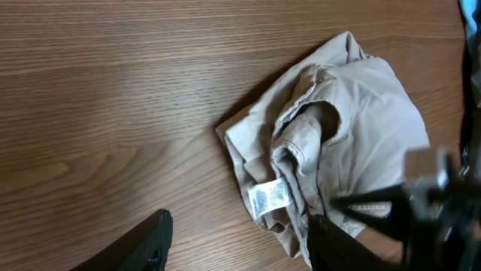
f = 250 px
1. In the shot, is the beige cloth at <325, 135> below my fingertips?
No.
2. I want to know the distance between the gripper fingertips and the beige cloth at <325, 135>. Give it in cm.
About 21.9 centimetres from the beige cloth at <325, 135>.
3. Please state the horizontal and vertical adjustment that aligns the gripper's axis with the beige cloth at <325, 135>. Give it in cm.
Move the gripper 9.9 centimetres to the right and 5.3 centimetres down.
